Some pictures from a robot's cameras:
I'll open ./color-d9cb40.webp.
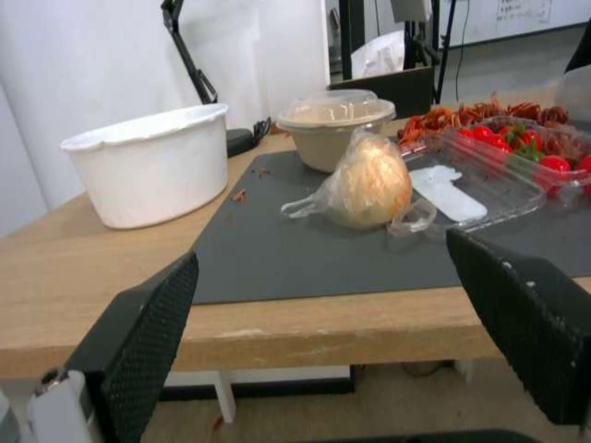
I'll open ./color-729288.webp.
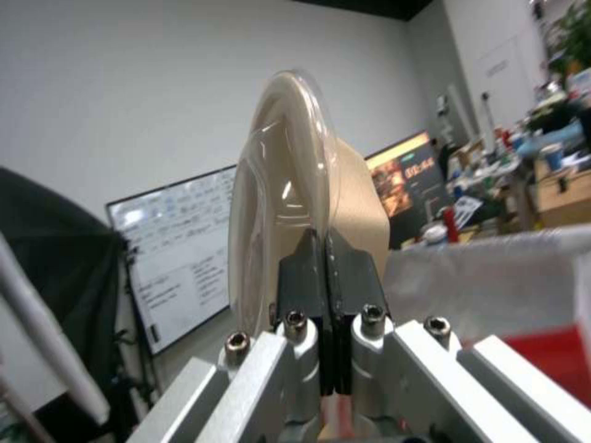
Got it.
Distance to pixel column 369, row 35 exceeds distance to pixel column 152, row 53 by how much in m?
approx. 2.440 m
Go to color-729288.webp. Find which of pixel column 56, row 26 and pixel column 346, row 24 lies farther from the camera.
pixel column 346, row 24
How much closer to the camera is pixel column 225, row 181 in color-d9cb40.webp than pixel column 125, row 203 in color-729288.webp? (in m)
1.681 m
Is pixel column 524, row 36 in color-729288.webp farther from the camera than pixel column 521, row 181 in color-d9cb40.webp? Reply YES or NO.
YES
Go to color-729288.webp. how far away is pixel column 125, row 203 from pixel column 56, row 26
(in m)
approx. 1.046 m
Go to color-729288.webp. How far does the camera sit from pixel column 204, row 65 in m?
approx. 2.833 m
